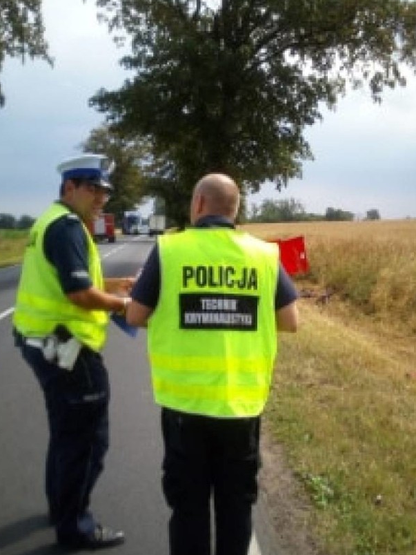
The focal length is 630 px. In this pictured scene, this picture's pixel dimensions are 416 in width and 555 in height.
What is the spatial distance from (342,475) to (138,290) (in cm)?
229

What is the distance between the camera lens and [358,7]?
21229 mm

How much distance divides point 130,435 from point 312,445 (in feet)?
5.16

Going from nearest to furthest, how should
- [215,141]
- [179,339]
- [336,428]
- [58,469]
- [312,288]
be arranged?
[179,339] < [58,469] < [336,428] < [312,288] < [215,141]

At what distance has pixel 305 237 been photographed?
27977 mm

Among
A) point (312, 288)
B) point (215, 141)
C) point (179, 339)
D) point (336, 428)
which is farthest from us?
point (215, 141)

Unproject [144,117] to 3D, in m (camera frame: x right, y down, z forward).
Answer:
(-2.30, -5.80, 23.42)

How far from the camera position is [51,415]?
3.48 metres

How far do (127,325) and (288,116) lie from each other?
21302mm

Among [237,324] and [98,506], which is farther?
[98,506]

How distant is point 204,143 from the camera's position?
2381cm

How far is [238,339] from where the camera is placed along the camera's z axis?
2789mm

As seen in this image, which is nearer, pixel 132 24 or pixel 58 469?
pixel 58 469

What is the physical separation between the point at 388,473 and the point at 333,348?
4.26 meters

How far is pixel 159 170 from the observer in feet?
134

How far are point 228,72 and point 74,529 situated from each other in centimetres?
1977

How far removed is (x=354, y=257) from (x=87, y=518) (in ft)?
47.2

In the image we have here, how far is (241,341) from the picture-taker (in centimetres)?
280

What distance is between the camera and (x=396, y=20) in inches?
852

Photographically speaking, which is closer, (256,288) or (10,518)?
(256,288)

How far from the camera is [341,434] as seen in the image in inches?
202

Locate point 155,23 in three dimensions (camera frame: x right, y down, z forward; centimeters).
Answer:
(-193, -942, 2411)

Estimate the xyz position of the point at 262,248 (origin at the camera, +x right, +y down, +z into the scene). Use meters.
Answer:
(0.25, -0.13, 2.86)
